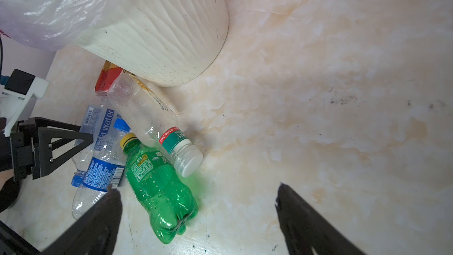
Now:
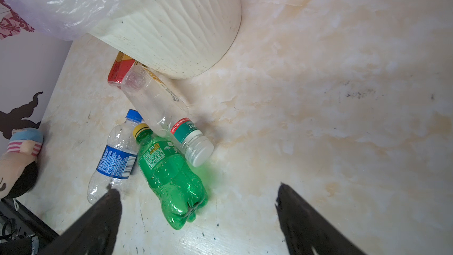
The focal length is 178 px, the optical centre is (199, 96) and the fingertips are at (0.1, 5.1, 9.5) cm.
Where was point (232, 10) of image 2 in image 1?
[219, 18]
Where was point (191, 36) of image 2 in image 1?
[179, 45]
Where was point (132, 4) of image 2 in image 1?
[116, 15]
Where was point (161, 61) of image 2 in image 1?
[149, 70]
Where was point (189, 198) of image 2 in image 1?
[178, 211]
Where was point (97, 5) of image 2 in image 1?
[79, 16]
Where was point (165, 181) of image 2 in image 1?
[153, 193]
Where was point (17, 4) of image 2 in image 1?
out of view
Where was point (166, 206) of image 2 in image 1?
[154, 219]
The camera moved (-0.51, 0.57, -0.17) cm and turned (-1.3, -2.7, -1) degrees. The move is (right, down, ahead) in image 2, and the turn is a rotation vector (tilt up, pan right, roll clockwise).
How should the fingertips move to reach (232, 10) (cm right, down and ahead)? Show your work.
In image 1: (219, 18)
Lens distortion: small
Without the rotation = (219, 18) rotated by (1.3, 2.7, 1) degrees = (229, 13)
Disparity in x = 229 - 232 = -3 px, too small to triangulate
Depth by eye ≈ 27.5 cm
Right of the camera ≈ 5.1 cm
Down from the camera ≈ -12.4 cm
Offset = (right, down, depth) - fingertips = (5.1, -12.4, 27.5) - (0.1, 5.1, 9.5) = (5.0, -17.5, 18.0) cm
Would closing now pinch that exact spot? no
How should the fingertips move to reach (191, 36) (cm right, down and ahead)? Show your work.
In image 1: (179, 45)
Lens distortion: small
Without the rotation = (179, 45) rotated by (1.3, 2.7, 1) degrees = (188, 41)
Disparity in y = 41 - 36 = 5 px, too small to triangulate
Depth by eye ≈ 23.9 cm
Right of the camera ≈ -1.0 cm
Down from the camera ≈ -7.4 cm
Offset = (right, down, depth) - fingertips = (-1.0, -7.4, 23.9) - (0.1, 5.1, 9.5) = (-1.1, -12.5, 14.4) cm
Would closing now pinch that exact spot? no
